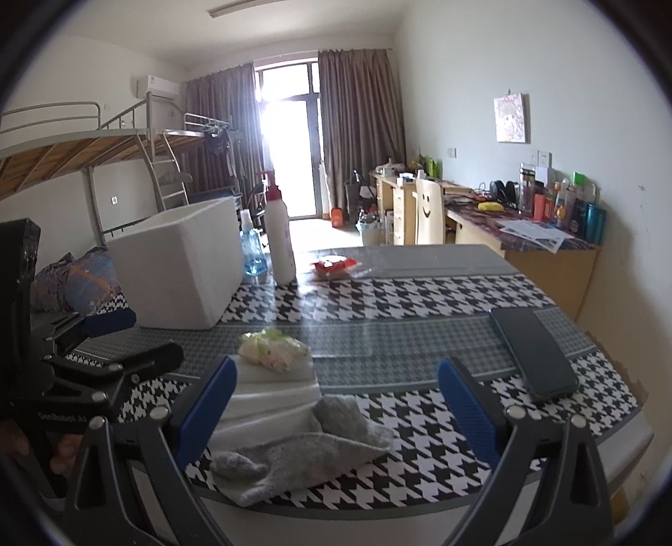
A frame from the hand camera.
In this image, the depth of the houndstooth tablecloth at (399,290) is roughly 14.0 in.
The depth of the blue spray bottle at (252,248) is 16.7 in.
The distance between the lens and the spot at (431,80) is 64.1 in.
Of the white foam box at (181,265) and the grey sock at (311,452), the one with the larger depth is the white foam box.
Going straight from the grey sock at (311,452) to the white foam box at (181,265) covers 9.2 in.
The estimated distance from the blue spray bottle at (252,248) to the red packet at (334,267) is 5.9 in.
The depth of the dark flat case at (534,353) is 7.7 in.
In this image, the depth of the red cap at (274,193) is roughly 13.6 in.
